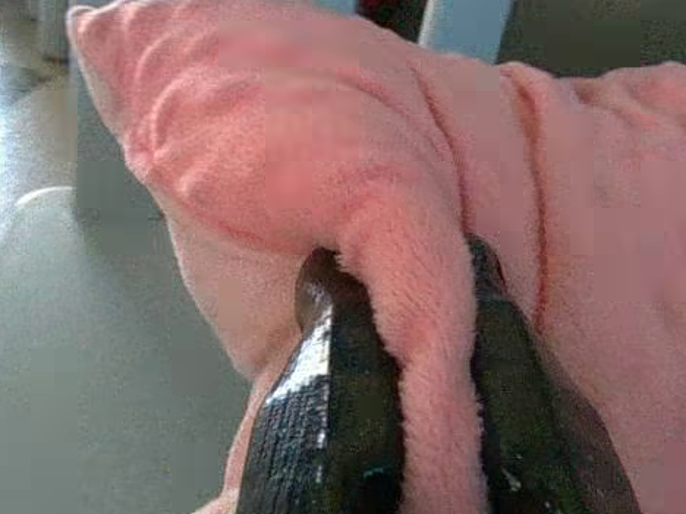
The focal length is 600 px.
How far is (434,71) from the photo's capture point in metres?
0.131

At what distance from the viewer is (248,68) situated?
0.124m

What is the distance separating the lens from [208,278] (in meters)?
0.121

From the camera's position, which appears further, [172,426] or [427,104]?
[172,426]

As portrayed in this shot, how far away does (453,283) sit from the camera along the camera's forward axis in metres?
0.066

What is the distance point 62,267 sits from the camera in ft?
0.978

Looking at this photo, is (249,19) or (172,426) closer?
(249,19)

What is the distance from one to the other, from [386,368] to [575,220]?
6.8cm

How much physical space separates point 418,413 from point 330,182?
0.037 meters

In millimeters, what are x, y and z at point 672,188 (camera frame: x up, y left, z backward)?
(15, -74, -130)

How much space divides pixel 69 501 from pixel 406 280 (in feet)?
0.620

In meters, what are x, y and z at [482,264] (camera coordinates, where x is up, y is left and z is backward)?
(-0.001, -0.018, -0.075)

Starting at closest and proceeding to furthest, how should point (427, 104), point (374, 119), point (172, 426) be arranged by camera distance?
point (374, 119)
point (427, 104)
point (172, 426)

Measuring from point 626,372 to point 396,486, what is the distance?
5.9 cm

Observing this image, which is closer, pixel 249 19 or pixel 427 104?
pixel 427 104

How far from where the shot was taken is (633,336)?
0.103 meters

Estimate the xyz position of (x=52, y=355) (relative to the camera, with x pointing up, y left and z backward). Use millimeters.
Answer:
(-41, 121, -254)

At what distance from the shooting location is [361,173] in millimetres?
81

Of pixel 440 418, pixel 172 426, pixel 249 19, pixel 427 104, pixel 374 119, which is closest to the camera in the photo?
pixel 440 418

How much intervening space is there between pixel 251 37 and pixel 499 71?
6.1 centimetres

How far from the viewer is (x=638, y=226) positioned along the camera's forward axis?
120 mm

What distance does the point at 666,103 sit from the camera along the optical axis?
161 millimetres
